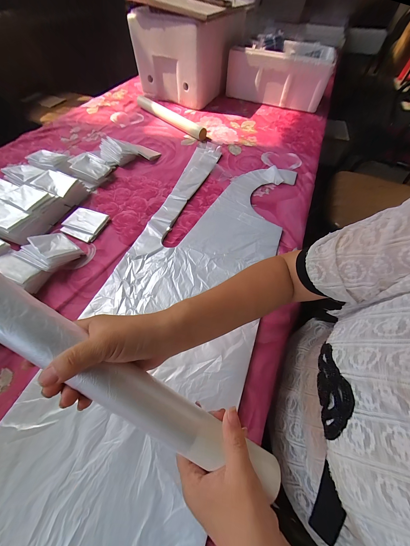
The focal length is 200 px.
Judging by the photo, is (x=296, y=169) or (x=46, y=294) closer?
(x=46, y=294)

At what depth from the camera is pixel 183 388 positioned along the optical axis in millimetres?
310

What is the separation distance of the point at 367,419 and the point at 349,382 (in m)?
0.032

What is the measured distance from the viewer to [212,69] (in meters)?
0.751

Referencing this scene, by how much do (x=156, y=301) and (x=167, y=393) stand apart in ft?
0.672

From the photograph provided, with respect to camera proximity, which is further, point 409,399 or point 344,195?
point 344,195

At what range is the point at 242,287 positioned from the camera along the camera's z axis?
249 mm

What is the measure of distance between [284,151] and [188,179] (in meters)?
0.361

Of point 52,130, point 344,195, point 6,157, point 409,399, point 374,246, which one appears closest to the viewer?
point 409,399

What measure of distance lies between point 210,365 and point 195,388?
4.0 cm

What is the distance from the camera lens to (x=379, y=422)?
0.588ft

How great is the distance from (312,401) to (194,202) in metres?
0.484

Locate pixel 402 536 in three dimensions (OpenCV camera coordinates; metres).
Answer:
(0.138, 0.183, 0.141)

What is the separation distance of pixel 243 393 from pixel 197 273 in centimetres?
22.4

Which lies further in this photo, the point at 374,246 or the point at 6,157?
the point at 6,157

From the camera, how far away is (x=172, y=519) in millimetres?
243

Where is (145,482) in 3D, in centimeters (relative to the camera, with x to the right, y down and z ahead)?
(-7.6, 26.5, 25.9)

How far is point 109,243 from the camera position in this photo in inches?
17.64

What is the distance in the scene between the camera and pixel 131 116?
740mm

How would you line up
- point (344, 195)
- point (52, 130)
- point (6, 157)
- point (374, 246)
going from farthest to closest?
point (344, 195)
point (52, 130)
point (6, 157)
point (374, 246)

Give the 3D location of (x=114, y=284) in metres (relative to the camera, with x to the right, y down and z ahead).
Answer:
(-0.176, 0.022, 0.394)

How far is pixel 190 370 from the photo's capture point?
324 mm

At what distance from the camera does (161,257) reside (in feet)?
1.415
